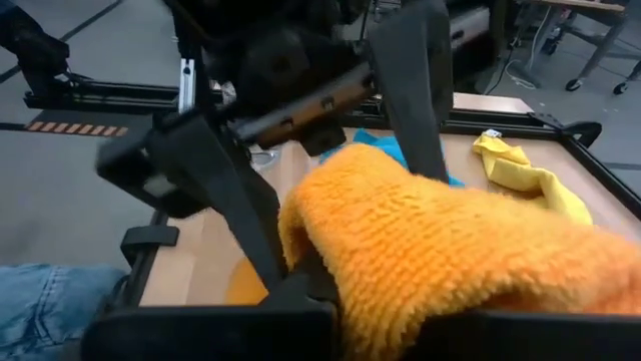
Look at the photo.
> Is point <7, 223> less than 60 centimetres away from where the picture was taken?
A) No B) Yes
A) No
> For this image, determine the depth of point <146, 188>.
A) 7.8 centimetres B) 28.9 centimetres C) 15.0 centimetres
C) 15.0 centimetres
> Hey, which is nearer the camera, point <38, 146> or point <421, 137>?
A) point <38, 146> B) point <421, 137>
B) point <421, 137>
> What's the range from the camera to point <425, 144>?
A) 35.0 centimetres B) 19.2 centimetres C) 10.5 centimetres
C) 10.5 centimetres
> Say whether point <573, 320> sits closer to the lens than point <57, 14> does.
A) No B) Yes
B) Yes
